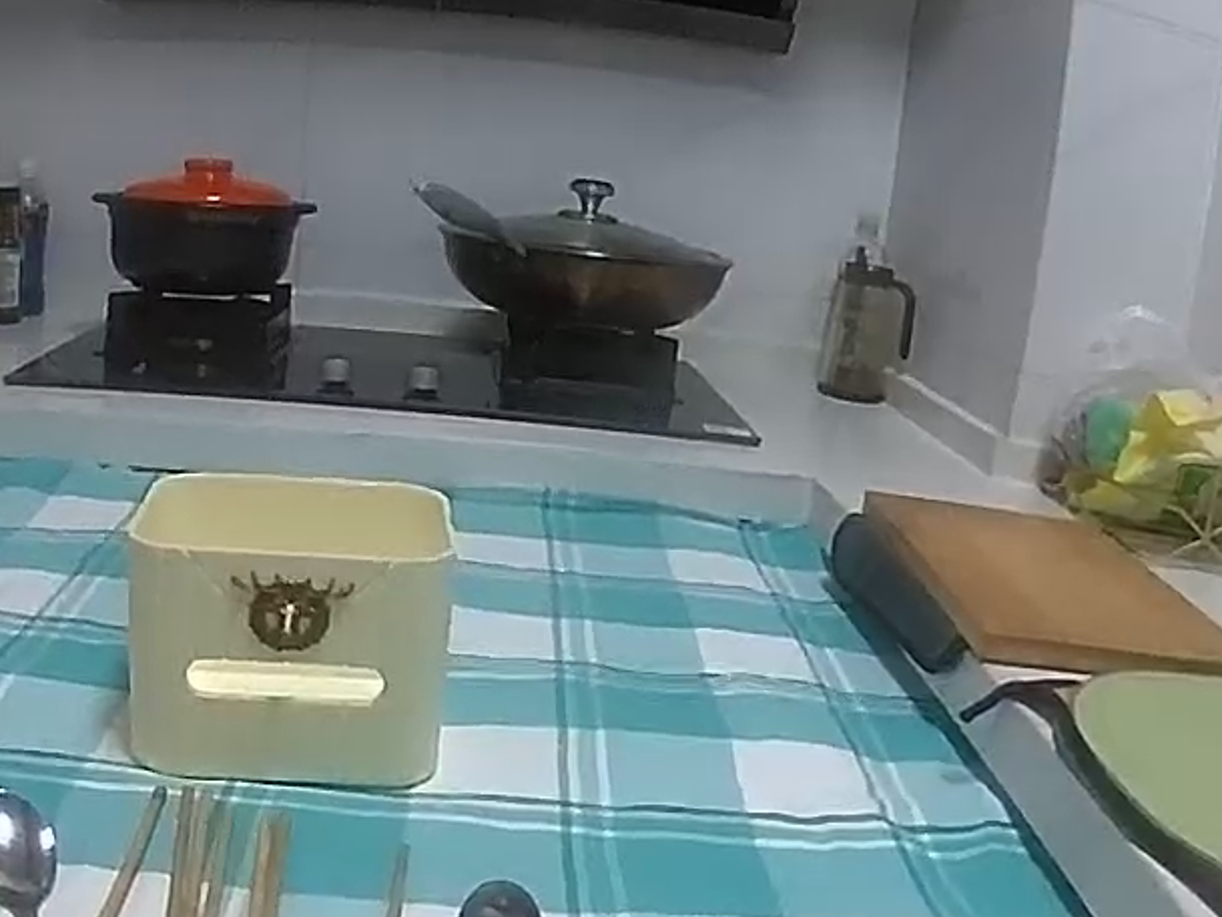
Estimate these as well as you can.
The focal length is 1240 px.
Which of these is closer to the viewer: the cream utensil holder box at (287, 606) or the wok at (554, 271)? The cream utensil holder box
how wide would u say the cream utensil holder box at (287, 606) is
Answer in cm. 16 cm
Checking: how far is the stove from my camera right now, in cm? 128 cm
